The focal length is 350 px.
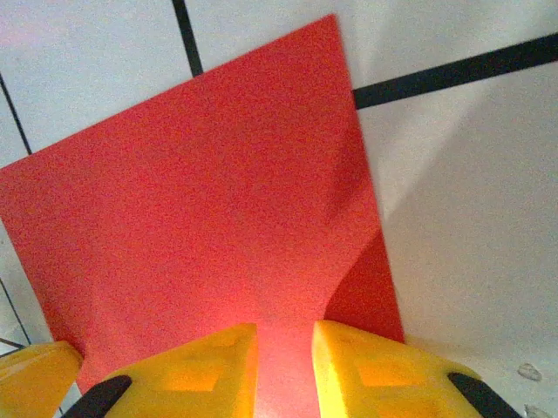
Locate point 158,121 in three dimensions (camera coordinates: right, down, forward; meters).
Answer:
(-0.034, -0.025, 0.096)

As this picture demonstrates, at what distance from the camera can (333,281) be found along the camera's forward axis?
8.3cm

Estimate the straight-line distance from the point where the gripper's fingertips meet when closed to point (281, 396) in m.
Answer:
0.028

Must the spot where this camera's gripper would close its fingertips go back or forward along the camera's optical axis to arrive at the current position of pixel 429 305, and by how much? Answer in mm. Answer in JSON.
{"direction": "back", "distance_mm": 20}

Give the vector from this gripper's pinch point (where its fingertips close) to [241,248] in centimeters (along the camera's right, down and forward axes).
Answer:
(-1.2, -2.5, 0.2)

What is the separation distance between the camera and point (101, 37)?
0.097m

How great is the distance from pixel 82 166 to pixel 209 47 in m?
0.072

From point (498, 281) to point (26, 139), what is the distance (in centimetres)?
16.7

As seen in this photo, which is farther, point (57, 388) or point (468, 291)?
point (57, 388)

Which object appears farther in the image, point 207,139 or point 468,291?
point 207,139

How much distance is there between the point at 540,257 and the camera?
0.197 ft

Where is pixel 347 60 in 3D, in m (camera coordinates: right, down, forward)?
(0.013, -0.029, 0.066)

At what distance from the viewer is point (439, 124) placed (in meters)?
0.061

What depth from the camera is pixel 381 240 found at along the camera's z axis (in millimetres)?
73

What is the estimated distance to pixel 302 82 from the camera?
7.1cm

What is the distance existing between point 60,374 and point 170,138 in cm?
14.4

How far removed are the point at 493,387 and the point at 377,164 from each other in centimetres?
5.3

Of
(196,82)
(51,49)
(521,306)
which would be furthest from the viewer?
(51,49)

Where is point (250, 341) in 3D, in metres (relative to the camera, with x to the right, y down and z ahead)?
(-0.007, 0.030, 0.080)

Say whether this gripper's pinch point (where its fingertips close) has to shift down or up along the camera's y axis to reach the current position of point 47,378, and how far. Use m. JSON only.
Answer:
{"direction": "down", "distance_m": 0.044}

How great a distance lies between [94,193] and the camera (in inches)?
4.89

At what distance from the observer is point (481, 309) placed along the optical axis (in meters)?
0.068

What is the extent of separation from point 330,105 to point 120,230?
90 millimetres

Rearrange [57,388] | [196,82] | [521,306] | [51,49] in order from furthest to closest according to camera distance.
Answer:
[57,388] > [51,49] > [196,82] > [521,306]

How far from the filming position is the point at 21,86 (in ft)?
0.416

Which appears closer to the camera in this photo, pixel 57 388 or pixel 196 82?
pixel 196 82

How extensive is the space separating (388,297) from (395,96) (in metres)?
0.043
